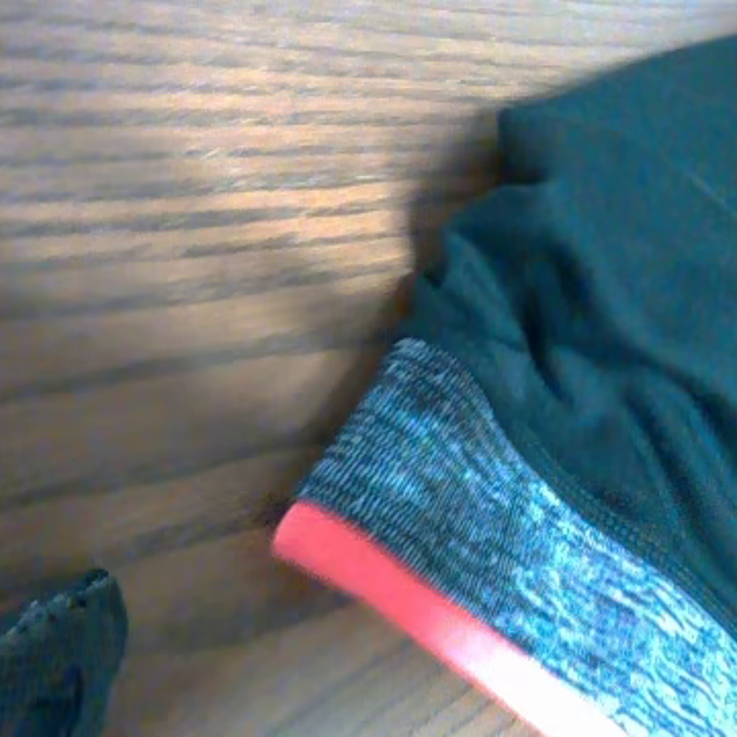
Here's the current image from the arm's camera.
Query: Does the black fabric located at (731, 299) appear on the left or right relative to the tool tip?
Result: Right.
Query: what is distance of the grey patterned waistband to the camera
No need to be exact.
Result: 0.13m.
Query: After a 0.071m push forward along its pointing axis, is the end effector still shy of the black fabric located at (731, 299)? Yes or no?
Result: Yes.
